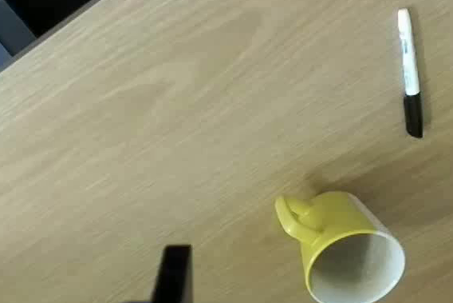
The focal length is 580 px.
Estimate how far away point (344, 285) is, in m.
0.603
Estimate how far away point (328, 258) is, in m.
0.635
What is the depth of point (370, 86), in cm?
58.5
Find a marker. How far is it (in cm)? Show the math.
Pixel: (410, 101)
Endpoints: (403, 8), (415, 137)
Apparent size = √((415 - 403)² + (137 - 8)²) = 130 px
Actual size ≈ 13.2 cm
Depth = focal length × actual size / apparent size = 580 × 13.2 / 130 = 58.9 cm
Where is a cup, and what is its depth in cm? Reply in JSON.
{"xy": [353, 255], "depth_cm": 63.0}
